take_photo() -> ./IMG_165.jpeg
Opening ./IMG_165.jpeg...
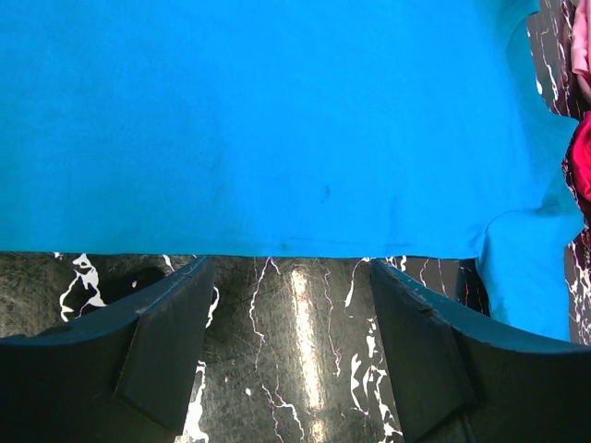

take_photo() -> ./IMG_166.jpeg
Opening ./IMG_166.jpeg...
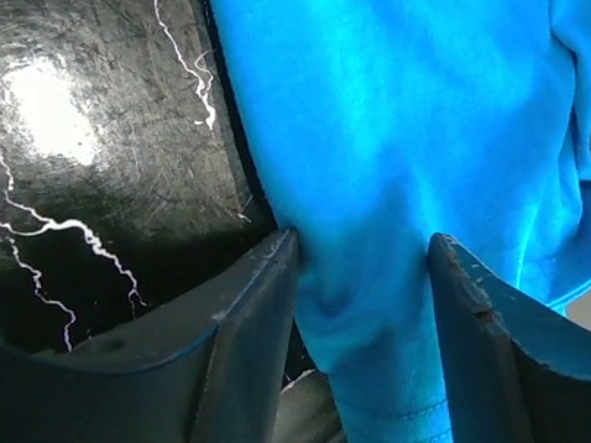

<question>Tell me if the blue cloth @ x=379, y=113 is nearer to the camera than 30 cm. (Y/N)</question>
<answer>Y</answer>
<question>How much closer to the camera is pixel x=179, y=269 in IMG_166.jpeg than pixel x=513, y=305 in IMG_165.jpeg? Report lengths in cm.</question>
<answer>20 cm</answer>
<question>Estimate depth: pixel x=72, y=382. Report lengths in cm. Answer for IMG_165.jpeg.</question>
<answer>6 cm</answer>
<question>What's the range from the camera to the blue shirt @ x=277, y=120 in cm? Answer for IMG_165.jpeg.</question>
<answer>24 cm</answer>
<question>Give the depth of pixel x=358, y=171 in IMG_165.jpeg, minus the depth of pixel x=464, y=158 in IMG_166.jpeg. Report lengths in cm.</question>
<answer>11 cm</answer>
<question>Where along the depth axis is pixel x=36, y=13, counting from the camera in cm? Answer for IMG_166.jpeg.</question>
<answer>12 cm</answer>
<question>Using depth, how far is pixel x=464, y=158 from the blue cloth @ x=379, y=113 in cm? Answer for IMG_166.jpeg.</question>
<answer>3 cm</answer>
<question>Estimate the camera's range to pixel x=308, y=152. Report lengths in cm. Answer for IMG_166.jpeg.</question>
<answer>14 cm</answer>
